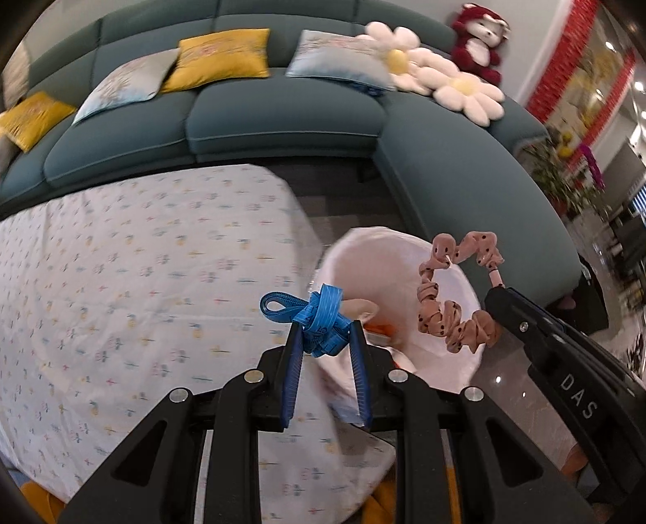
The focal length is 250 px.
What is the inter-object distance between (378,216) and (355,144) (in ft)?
1.088

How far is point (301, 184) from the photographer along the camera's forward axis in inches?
42.07

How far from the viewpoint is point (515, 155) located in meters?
0.986

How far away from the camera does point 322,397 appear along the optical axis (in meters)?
0.252

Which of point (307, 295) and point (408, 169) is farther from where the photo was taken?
point (408, 169)

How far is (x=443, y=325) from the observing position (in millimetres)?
137

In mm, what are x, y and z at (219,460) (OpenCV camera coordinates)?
(-24, 46, 41)

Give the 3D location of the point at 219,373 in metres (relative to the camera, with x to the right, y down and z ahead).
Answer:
(-0.115, 0.123, 0.244)

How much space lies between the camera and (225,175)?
0.411 m

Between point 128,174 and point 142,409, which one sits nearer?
point 142,409

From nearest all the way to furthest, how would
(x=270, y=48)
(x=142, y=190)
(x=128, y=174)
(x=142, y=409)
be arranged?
1. (x=142, y=409)
2. (x=142, y=190)
3. (x=128, y=174)
4. (x=270, y=48)

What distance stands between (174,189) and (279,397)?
1.408ft

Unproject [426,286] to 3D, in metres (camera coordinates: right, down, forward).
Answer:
(0.067, 0.016, 0.154)

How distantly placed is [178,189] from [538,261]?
88.7cm

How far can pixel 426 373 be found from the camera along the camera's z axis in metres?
0.354

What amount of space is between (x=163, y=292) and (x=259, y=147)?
2.199 feet

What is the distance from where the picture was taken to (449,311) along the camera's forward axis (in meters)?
0.137

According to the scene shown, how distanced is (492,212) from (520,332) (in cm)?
62.5

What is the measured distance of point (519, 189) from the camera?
27.02 inches

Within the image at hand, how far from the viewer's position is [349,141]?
84.8 cm

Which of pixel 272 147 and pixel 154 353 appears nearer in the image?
pixel 154 353

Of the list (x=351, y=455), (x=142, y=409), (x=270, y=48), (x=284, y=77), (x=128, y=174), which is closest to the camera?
(x=142, y=409)

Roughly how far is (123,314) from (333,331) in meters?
0.300
